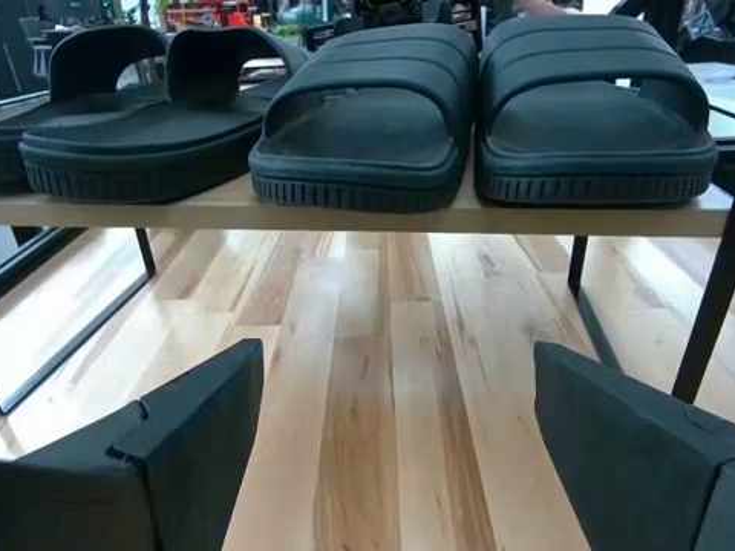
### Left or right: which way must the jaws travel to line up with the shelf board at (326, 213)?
Left

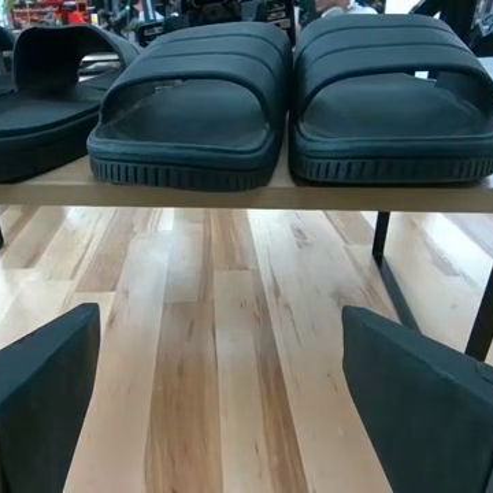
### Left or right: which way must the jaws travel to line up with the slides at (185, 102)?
Left

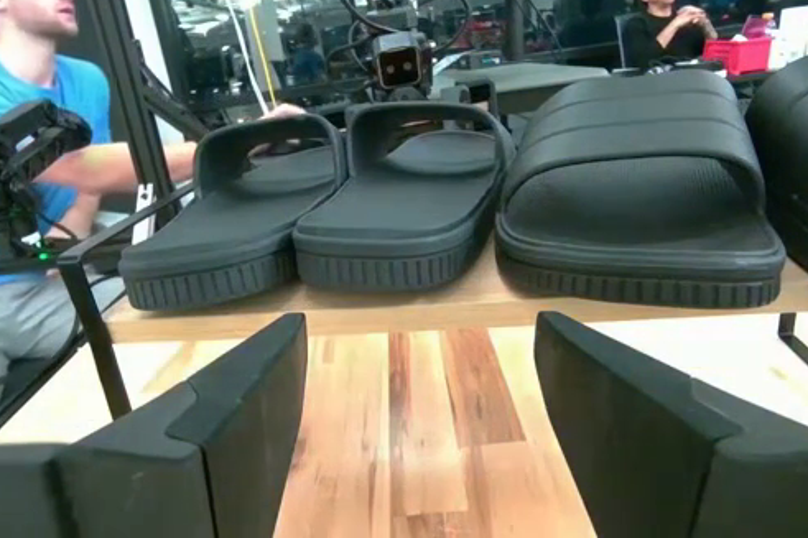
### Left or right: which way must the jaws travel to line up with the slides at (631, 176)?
Right

